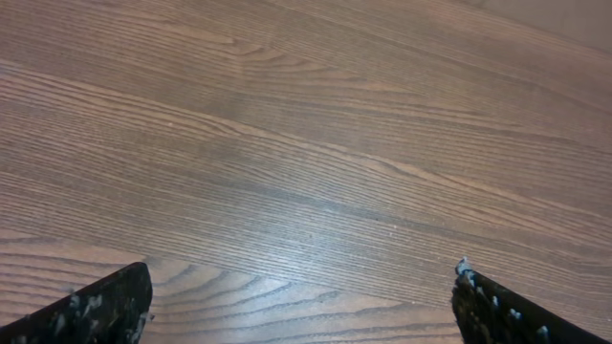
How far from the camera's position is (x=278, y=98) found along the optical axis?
0.386 metres

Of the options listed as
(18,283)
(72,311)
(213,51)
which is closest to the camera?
(72,311)

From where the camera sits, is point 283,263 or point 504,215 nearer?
point 283,263

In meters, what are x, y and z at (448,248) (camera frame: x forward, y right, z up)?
(0.360, 0.165, -0.089)

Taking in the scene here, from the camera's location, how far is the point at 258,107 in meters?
0.374

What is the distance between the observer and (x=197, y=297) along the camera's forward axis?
279mm

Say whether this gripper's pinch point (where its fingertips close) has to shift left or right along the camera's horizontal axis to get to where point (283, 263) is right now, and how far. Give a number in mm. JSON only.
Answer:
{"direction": "left", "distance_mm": 22}

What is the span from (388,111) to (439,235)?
0.173 meters

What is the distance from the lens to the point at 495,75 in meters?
0.508

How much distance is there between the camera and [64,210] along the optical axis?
0.280 meters

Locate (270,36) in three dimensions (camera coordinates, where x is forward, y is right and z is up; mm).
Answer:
(424, -50, 186)

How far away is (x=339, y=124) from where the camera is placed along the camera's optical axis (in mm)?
393

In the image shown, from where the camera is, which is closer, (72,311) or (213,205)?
(72,311)

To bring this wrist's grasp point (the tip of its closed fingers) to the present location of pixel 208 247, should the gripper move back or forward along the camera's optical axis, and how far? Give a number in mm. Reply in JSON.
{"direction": "forward", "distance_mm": 202}

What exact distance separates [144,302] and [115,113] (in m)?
0.301

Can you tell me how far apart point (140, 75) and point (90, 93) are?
0.178ft

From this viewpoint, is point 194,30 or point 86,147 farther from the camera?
point 194,30

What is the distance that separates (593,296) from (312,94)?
1.418ft

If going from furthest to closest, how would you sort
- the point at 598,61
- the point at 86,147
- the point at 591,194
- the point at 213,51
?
the point at 598,61 → the point at 591,194 → the point at 213,51 → the point at 86,147

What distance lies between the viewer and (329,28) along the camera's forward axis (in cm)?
45.8

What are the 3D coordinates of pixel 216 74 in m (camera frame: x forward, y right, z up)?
(0.379, -0.110, 0.121)

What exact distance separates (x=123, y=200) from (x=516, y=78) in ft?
1.980

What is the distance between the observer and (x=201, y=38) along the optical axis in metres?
0.395

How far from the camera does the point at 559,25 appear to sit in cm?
59.2

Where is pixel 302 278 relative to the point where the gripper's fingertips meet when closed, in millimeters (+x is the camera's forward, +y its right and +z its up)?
(213, -3, -71)

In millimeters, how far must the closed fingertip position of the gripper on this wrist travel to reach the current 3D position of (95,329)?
54

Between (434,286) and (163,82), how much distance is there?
0.381m
